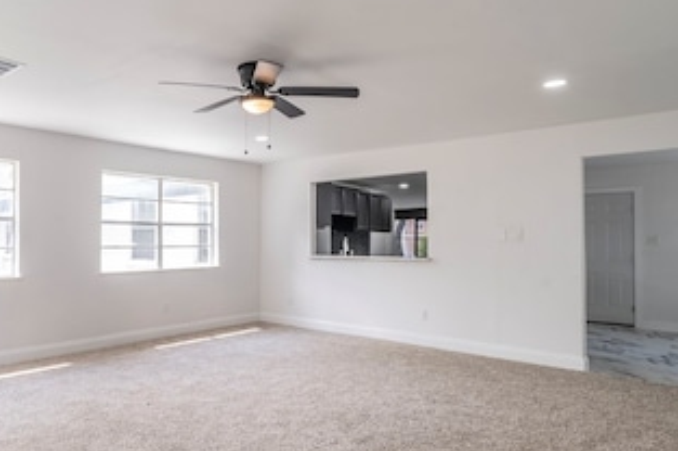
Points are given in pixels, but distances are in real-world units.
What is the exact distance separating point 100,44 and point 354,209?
4.94 metres

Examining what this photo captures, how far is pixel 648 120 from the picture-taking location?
5499 millimetres

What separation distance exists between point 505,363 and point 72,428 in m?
4.35

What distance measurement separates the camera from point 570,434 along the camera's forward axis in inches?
138

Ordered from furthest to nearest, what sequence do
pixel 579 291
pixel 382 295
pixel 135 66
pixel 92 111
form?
pixel 382 295
pixel 579 291
pixel 92 111
pixel 135 66

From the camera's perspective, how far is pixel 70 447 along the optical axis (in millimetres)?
2832

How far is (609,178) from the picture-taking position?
8521mm

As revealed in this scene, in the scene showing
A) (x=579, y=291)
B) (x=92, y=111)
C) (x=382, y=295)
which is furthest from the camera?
(x=382, y=295)

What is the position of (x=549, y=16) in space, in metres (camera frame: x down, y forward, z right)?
(-1.12, 3.21, 1.11)

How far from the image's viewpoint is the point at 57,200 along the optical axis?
549cm

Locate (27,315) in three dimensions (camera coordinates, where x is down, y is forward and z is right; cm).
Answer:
(98, 511, -340)

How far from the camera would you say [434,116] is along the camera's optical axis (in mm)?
5376

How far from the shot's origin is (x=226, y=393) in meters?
4.09

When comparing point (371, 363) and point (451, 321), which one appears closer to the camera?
point (371, 363)

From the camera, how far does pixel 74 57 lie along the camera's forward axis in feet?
11.1

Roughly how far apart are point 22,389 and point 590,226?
26.9 feet

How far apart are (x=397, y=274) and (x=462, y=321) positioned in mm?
1008

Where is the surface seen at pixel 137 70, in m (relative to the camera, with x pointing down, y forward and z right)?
(-1.09, 3.69, -1.47)

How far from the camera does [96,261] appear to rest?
19.1 ft

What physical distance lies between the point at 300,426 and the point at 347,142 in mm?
3867

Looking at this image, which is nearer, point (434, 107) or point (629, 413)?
point (629, 413)

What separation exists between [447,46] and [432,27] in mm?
345

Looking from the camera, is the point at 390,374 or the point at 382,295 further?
the point at 382,295
